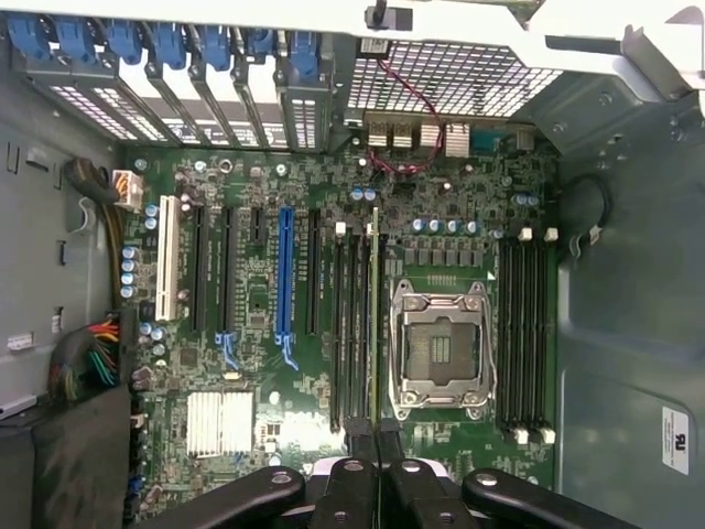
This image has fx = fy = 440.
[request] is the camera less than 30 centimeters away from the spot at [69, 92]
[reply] Yes.
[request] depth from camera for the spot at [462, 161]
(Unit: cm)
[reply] Approx. 31.2 centimeters.
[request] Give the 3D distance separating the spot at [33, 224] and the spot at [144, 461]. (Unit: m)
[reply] Approx. 0.181 meters.
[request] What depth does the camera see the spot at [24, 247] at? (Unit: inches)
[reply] Approx. 8.6 inches.
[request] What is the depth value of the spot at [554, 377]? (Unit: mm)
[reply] Approx. 332 millimeters.
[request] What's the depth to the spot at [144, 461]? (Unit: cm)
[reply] Approx. 30.6 centimeters.
